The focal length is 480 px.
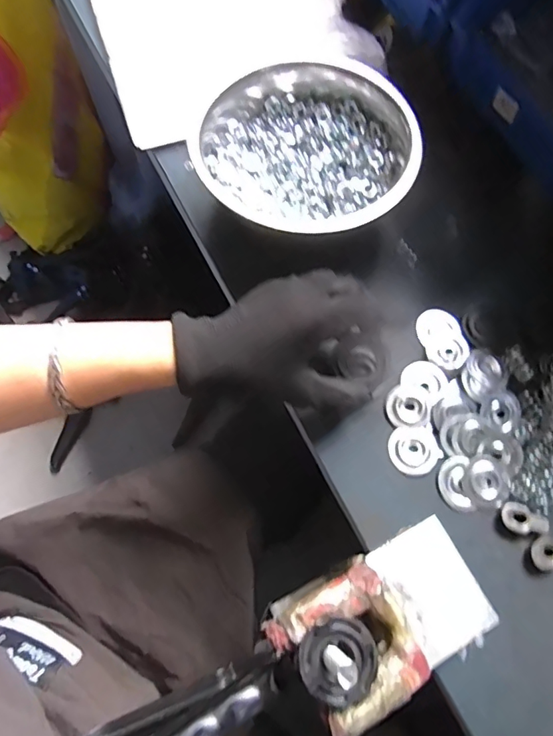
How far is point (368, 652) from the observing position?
0.293 m

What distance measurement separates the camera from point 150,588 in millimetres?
433

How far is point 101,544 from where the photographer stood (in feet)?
1.450

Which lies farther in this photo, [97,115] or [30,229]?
[30,229]

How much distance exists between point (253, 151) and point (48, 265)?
2.372ft

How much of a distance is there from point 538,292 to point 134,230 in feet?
2.586

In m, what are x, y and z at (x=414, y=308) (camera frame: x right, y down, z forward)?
(0.118, -0.051, 0.413)

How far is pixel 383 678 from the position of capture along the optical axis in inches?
11.51

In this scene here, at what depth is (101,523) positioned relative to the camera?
0.445m

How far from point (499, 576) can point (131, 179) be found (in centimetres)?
90.5

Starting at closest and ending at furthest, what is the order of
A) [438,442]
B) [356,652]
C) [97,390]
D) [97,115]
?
1. [356,652]
2. [97,390]
3. [438,442]
4. [97,115]

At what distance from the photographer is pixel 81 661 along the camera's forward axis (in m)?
0.395

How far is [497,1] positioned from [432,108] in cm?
9.4

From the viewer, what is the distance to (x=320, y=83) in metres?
0.428

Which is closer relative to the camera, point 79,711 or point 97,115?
point 79,711

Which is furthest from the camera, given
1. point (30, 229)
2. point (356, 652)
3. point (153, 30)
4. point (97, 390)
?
point (30, 229)

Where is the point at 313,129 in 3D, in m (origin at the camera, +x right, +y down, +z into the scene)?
(0.034, -0.220, 0.443)

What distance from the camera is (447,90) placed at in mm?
463

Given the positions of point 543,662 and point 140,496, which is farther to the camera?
point 140,496

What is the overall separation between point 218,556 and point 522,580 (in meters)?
0.239

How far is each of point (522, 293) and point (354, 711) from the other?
1.143ft

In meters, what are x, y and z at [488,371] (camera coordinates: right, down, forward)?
(0.170, 0.002, 0.392)

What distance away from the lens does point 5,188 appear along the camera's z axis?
946mm
